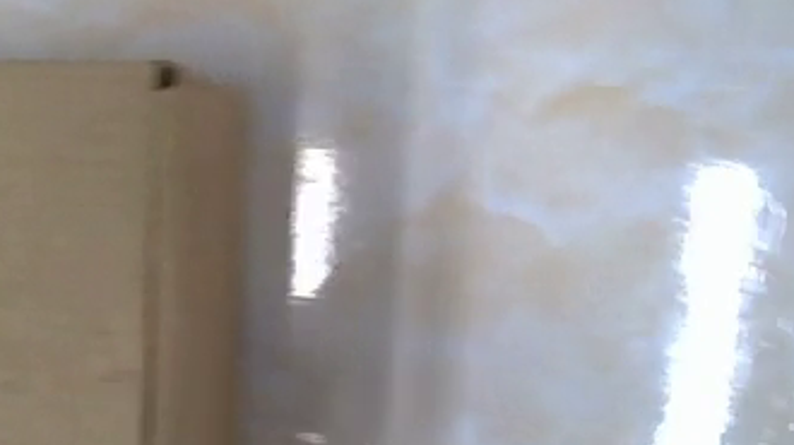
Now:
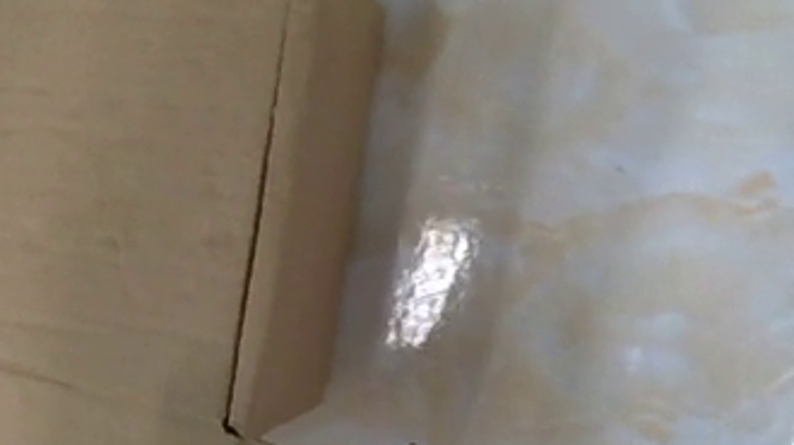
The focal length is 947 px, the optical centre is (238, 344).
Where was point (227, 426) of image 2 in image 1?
moved
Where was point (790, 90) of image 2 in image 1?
out of view
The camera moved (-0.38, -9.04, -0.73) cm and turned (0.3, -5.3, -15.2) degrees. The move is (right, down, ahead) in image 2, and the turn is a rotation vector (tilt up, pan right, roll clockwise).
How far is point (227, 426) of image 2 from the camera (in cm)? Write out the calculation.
In image 1: it moved, so can't triangulate
Depth by eye ~ 18.0 cm
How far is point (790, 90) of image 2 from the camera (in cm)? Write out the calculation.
In image 1: out of view, so can't triangulate
Depth by eye ~ 18.5 cm
